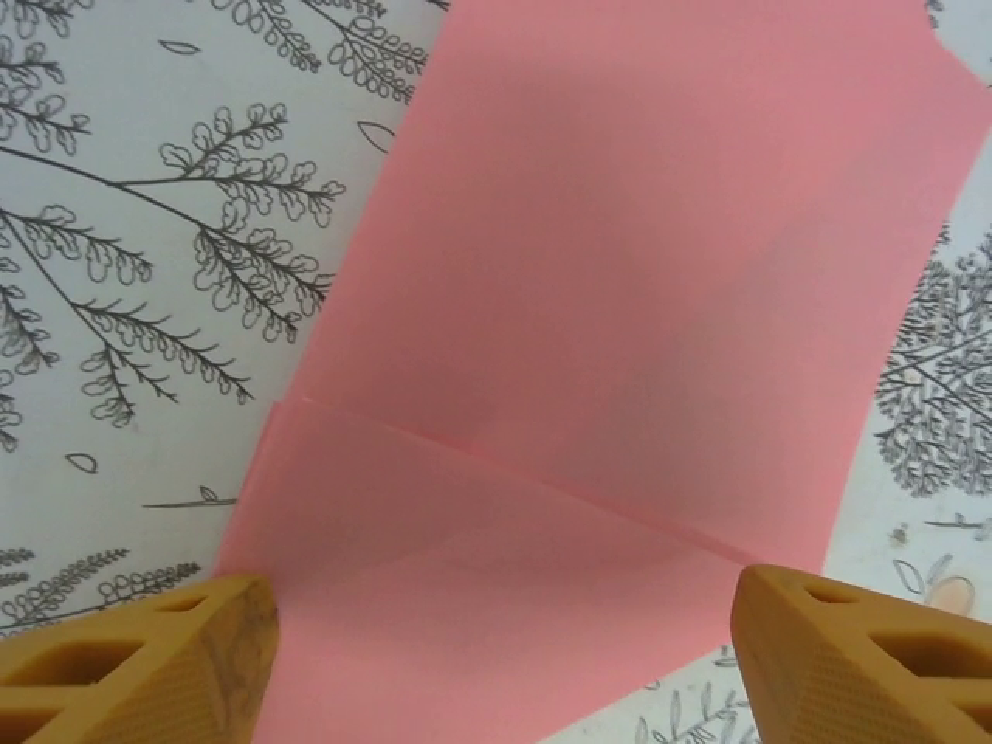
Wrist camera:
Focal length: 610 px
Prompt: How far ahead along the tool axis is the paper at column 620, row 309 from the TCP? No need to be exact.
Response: 3 centimetres.

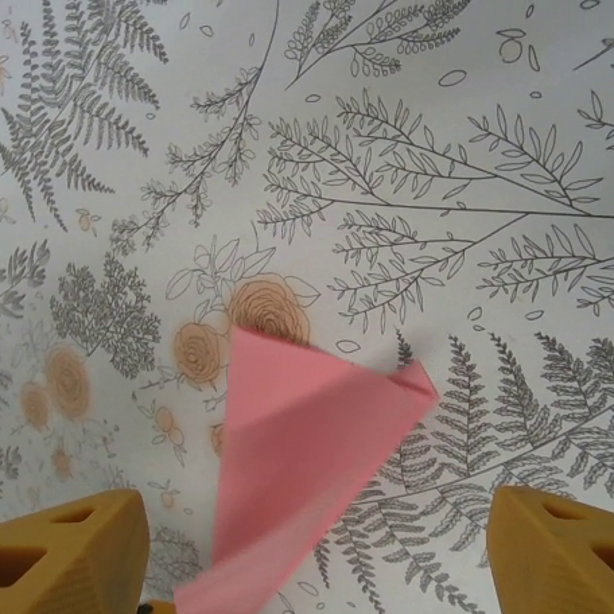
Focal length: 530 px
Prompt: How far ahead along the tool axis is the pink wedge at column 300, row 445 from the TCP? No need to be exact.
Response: 9 centimetres.

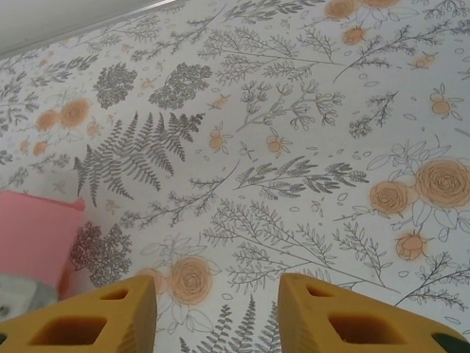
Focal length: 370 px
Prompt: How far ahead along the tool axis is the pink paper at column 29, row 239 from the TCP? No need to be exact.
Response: 20 centimetres.

